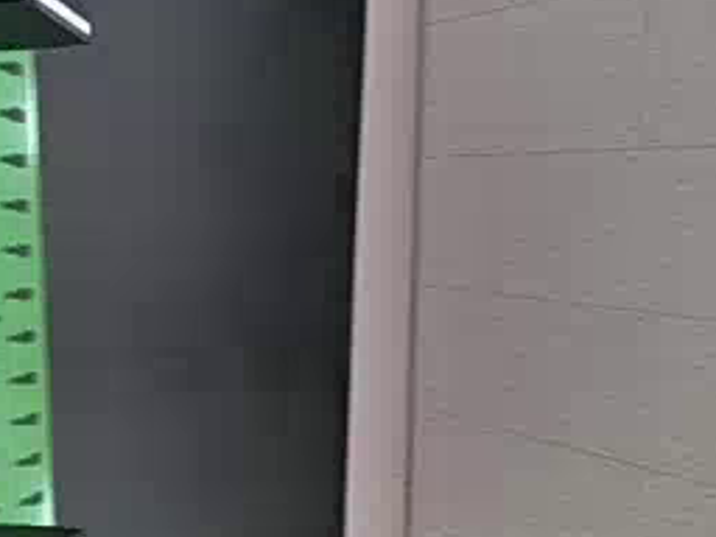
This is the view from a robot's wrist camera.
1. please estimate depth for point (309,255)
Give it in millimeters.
about 1106 mm
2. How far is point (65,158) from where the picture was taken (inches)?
about 30.5 in
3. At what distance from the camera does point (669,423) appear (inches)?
about 41.8 in
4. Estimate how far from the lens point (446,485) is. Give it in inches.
about 55.4 in
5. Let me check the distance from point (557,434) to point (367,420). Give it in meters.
about 0.408 m
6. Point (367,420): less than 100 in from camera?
yes
